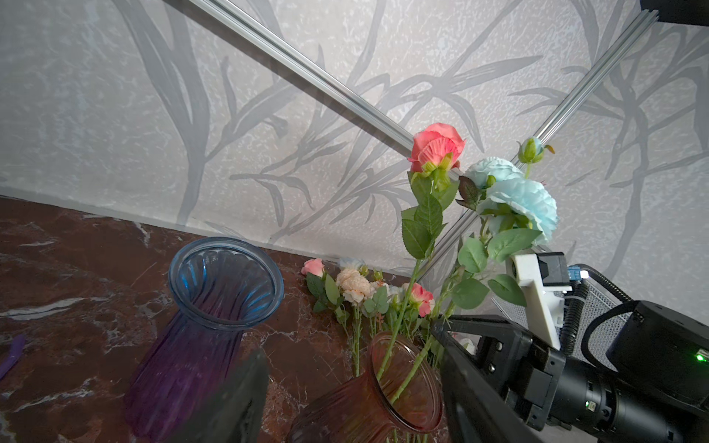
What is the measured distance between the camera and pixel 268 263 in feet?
0.910

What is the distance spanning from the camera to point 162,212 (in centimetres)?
52.1

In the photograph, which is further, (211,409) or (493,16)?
(493,16)

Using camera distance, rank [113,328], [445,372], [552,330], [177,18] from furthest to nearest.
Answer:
1. [177,18]
2. [113,328]
3. [552,330]
4. [445,372]

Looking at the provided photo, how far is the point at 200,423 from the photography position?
2.42 inches

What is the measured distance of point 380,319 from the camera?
2.058ft

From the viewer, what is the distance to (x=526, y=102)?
2.284ft

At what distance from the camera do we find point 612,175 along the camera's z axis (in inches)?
25.19

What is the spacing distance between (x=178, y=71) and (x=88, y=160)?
0.711 feet

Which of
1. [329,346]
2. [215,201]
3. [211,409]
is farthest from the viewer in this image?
[215,201]

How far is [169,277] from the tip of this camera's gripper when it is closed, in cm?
18.4

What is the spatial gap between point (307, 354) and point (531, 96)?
838 millimetres

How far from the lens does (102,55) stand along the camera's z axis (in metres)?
0.361

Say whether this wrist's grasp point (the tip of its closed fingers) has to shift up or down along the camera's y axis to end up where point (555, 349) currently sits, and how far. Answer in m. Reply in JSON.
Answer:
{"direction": "down", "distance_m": 0.057}

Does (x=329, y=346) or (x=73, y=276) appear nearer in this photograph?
(x=73, y=276)

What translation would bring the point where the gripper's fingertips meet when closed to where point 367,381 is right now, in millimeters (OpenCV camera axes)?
(15, 114, 175)

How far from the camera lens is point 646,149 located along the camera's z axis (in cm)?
60.4

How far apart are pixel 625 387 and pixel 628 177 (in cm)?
64.7

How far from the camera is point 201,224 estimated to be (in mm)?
567

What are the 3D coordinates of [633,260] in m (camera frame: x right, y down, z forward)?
(0.657, 0.088, 0.579)

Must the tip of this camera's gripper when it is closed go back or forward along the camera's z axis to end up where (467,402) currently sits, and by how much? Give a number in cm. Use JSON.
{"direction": "back", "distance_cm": 2.2}

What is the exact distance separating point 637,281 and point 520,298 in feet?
1.876

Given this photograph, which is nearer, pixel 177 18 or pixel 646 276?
pixel 177 18

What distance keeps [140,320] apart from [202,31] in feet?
1.375

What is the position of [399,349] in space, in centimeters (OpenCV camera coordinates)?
(5.8, 14.9, 30.6)

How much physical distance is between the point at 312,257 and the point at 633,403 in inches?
24.26

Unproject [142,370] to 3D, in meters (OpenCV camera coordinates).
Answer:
(-0.223, 0.149, 0.262)
